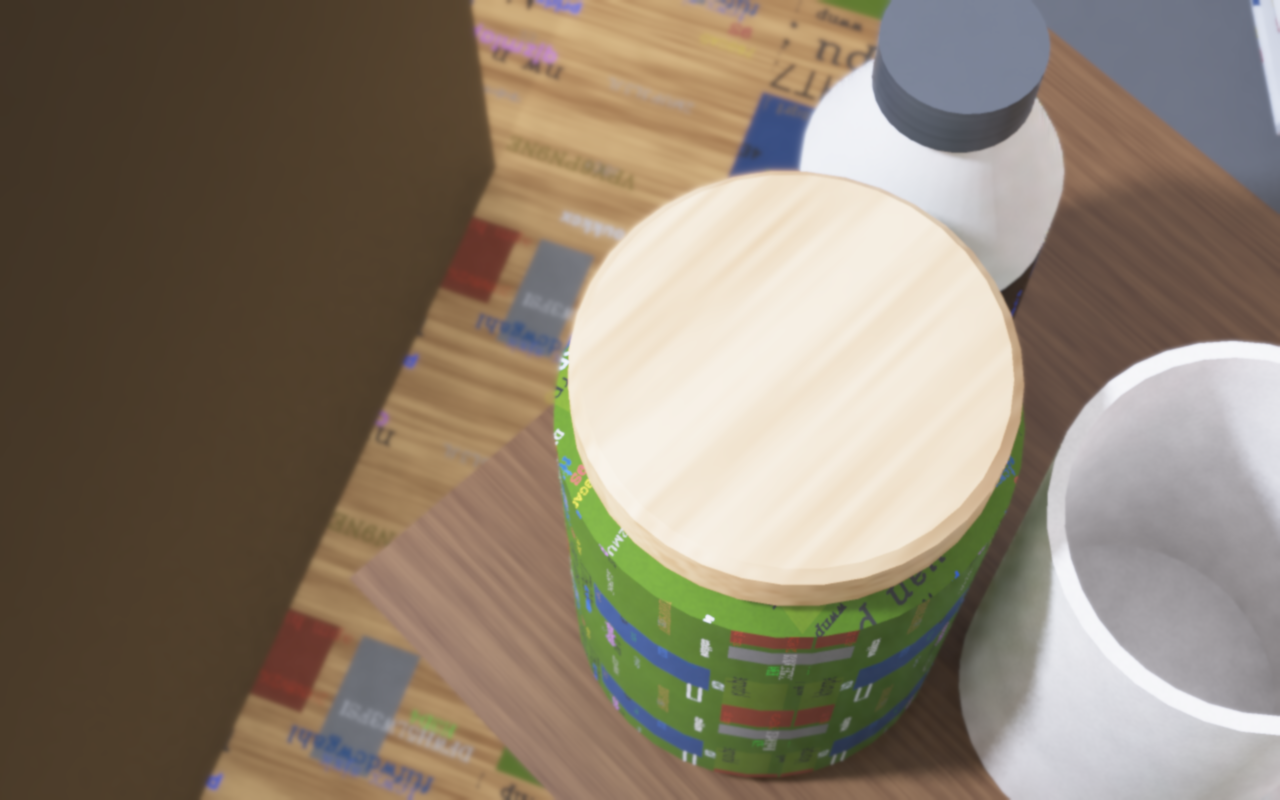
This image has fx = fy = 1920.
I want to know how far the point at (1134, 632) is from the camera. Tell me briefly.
43.0 centimetres or so.
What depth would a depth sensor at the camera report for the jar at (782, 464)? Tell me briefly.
31.0 centimetres from the camera.
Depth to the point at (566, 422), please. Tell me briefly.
It's roughly 33.3 centimetres from the lens.
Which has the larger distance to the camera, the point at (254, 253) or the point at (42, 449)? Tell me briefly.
Looks like the point at (254, 253).
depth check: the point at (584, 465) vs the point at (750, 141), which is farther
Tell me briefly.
Looks like the point at (750, 141).
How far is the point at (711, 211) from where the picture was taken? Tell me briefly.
Its depth is about 32.9 centimetres.
